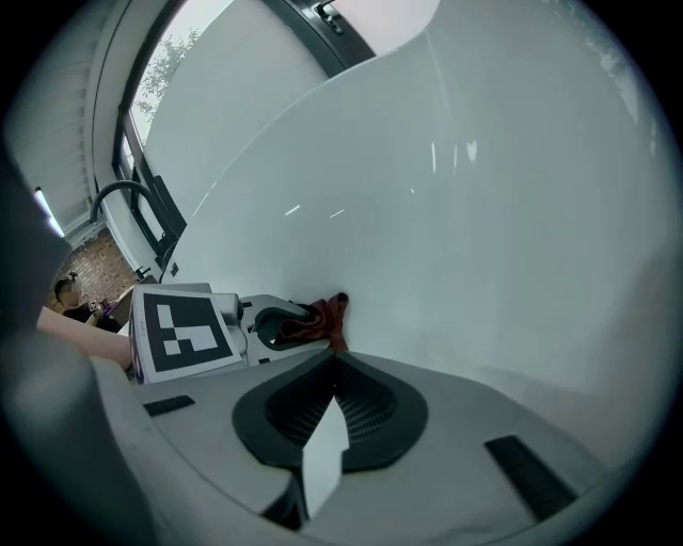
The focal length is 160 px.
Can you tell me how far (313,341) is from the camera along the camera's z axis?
7.40 inches

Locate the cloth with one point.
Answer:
[329,319]

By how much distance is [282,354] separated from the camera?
0.16m

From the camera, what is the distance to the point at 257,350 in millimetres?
144

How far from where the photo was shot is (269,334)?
202mm

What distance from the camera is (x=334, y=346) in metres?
0.21

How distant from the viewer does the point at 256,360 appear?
13.7cm

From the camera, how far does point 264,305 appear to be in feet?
0.63
